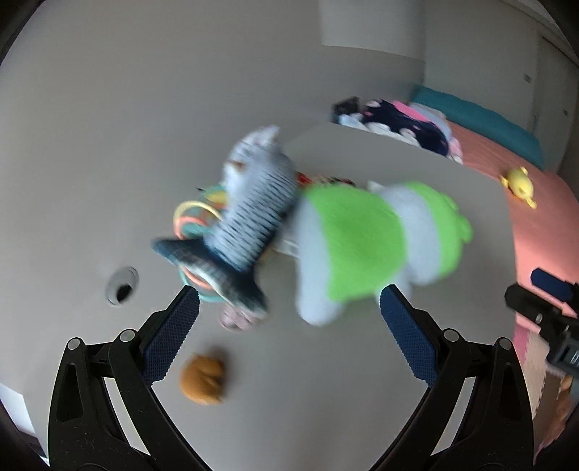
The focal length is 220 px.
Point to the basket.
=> No basket in view, so I can't say.
How much is the distance from the surface at [417, 223] to the surface at [388, 111]? Reply in plain English.
=> Close to 24.4 inches.
In this picture, how far from the camera is the surface at [307, 312]? Reply in plain English.
=> The depth is 6.7 inches.
How far off is the striped grey fish plush from whoever took this picture? Reply in plain English.
=> About 5.7 inches from the camera.
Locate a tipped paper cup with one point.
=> I can't find the tipped paper cup in this picture.
Is a grey table visible? Write 1 for yes and 0 for no.
=> 1
